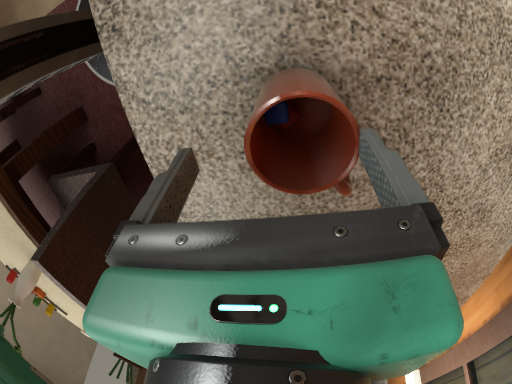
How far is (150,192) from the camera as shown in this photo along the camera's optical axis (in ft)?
0.426

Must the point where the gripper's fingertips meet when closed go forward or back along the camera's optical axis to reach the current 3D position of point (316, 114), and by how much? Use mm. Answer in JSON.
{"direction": "forward", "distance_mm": 70}

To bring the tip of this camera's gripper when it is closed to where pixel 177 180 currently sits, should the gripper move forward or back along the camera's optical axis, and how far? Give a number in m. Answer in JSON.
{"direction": "back", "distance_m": 0.020}

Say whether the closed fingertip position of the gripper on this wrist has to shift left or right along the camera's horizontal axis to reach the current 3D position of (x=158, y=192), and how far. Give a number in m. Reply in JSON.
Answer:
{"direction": "left", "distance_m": 0.065}

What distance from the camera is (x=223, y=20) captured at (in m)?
0.186

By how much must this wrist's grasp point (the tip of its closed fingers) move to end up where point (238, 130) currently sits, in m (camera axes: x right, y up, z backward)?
(-0.031, 0.037, -0.096)

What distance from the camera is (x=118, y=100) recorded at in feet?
3.865

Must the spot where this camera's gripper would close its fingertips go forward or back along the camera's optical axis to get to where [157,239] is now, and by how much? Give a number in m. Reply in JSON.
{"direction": "back", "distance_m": 0.081}

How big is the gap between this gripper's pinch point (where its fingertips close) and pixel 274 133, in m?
0.085

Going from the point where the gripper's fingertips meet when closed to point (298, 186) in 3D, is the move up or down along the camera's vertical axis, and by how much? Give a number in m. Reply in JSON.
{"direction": "down", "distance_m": 0.024}

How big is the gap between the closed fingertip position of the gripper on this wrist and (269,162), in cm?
3.8

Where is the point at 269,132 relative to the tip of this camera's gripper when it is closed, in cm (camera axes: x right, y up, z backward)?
(0.0, 2.9, -7.2)

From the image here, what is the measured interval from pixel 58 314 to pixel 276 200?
6.796 meters

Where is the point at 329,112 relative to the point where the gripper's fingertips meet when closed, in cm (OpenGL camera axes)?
(5.9, 5.0, -6.7)

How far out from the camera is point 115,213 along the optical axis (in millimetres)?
987

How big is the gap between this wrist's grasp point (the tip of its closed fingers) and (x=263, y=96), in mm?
41

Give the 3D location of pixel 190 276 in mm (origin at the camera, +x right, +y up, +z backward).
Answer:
(-19, -24, -67)

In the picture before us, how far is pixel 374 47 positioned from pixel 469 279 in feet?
1.882

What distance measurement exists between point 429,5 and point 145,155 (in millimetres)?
354

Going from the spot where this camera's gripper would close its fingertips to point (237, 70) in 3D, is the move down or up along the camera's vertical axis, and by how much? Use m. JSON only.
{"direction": "up", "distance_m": 0.087}
